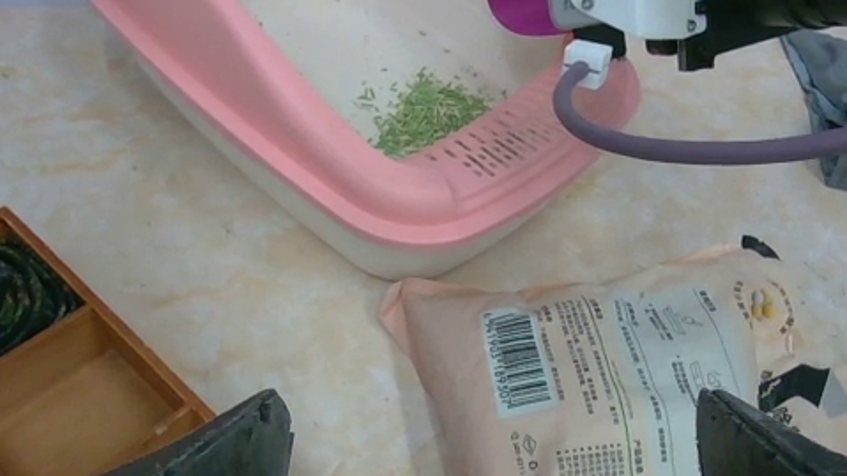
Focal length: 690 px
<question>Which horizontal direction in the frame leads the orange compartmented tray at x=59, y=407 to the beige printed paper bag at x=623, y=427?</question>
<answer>Right.</answer>
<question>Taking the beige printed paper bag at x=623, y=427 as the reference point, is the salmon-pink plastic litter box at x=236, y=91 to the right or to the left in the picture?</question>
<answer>Left.</answer>
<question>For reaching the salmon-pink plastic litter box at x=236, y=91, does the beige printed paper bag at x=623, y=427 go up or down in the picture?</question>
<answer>Up.</answer>
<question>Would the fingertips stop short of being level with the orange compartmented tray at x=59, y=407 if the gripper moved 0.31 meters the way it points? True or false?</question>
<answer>False.</answer>
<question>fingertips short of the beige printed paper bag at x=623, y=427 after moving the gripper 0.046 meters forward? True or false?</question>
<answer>True.</answer>
